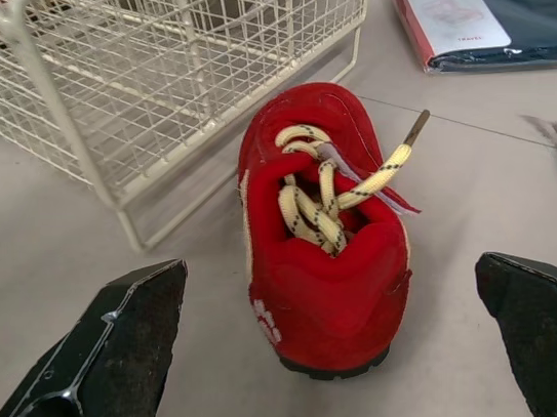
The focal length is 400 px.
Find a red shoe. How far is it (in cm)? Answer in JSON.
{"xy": [328, 260], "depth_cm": 11.4}
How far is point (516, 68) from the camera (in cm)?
28.0
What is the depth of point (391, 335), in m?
0.13
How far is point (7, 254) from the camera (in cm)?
18.6
